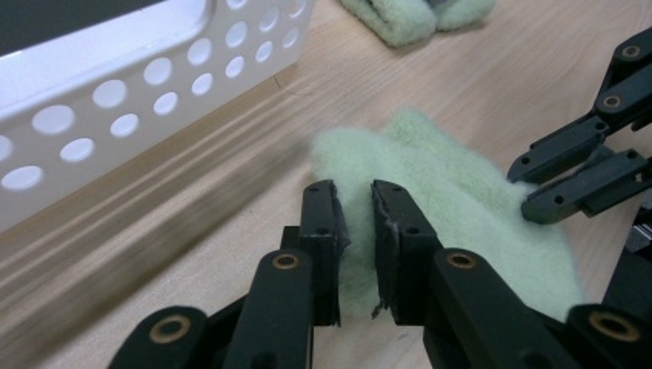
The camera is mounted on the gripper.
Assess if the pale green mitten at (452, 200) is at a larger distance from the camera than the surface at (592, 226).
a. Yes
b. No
b

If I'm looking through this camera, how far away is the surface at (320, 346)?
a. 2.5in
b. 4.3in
b

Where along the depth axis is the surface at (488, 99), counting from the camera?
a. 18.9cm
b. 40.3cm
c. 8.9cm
a

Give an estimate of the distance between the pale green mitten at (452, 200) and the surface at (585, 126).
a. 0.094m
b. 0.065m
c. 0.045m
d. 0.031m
b

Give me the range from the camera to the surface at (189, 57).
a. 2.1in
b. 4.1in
b

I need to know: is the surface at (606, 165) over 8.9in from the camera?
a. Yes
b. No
b

